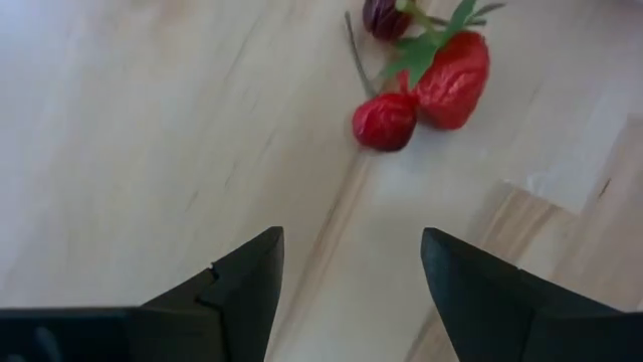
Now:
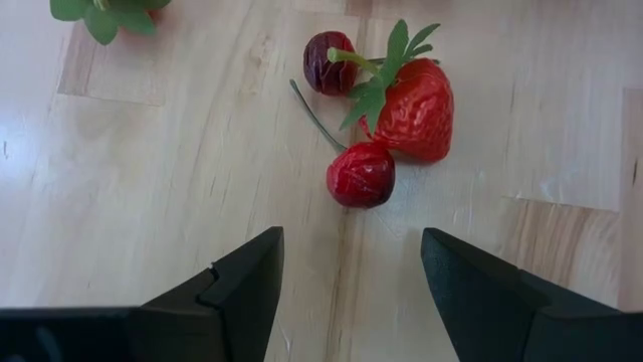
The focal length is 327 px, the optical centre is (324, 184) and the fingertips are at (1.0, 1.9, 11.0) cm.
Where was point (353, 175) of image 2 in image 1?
[380, 120]
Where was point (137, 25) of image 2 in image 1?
out of view
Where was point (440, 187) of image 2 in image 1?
[447, 153]
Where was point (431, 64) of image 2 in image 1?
[481, 41]
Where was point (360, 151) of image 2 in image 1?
[390, 100]
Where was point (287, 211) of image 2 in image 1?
[304, 142]
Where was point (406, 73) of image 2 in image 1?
[457, 42]
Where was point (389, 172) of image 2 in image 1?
[410, 126]
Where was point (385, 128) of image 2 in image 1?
[422, 87]
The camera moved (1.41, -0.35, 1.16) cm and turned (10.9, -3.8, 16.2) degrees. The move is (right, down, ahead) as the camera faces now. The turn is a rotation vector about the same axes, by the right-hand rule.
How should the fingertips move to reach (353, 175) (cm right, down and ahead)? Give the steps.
In image 1: (380, 120)
Lens distortion: small
Without the rotation = (380, 120) rotated by (-10.9, 3.8, -16.2) degrees = (390, 166)
Shift in x = 390 - 353 = 37 px
Pixels from centre = 390 - 324 = 66 px
Depth = (focal length * move right - pixels from centre * move ahead) / shift = (327 * 1.41 - 66 * 1.16) / 37 = (461.07 - 76.56) / 37 = 384.51 / 37 = 10.4 cm
Right of the camera = (x - centre x) * depth / focal length = (353 - 324) * 10.4 / 327 = 0.9 cm
Down from the camera = (y - centre y) * depth / focal length = (175 - 184) * 10.4 / 327 = -0.3 cm
Offset = (right, down, depth) - fingertips = (0.9, -0.3, 10.4) - (1.0, 1.9, 11.0) = (-0.1, -2.2, -0.6) cm
Between the fingers? no
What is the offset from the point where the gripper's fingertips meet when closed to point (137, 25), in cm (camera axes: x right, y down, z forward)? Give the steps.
In image 1: out of view, so can't triangulate
Depth by eye ≈ 12.0 cm
Right of the camera ≈ -7.0 cm
Down from the camera ≈ -5.9 cm
Offset = (right, down, depth) - fingertips = (-7.0, -5.9, 12.0) - (1.0, 1.9, 11.0) = (-8.0, -7.8, 1.0) cm
Between the fingers? no
